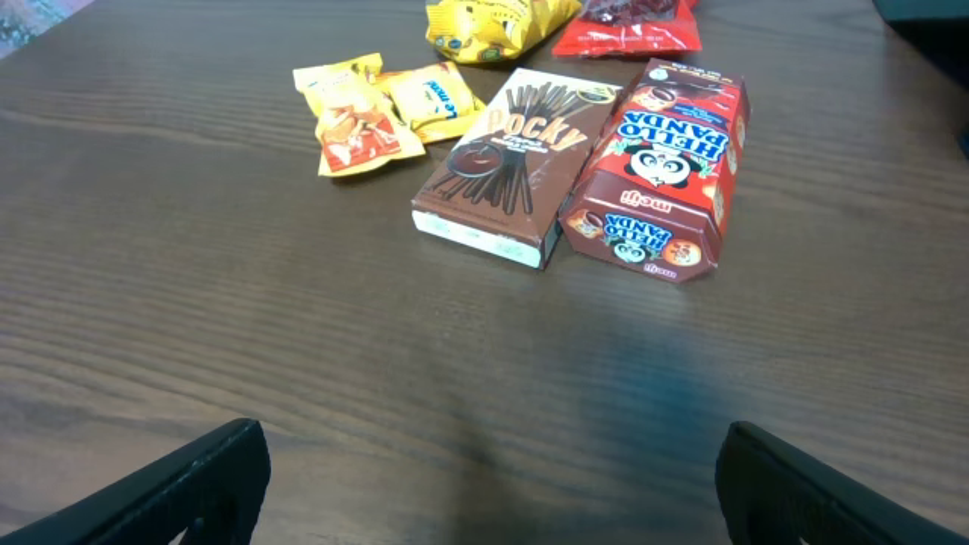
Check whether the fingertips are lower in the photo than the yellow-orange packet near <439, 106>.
Yep
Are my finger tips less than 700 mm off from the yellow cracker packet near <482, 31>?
Yep
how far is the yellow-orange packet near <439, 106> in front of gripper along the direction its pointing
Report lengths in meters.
About 0.267 m
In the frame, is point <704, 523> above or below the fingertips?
Below
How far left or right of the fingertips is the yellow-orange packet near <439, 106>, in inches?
Left: 1.2 in
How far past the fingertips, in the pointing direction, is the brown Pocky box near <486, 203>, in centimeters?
About 18.1 cm
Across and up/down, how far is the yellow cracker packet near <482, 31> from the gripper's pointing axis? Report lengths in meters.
Left: 0.004 m, then up: 0.074 m
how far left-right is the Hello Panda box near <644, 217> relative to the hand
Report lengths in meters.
Right: 0.075 m
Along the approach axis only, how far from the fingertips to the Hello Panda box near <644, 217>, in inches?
About 6.0 in
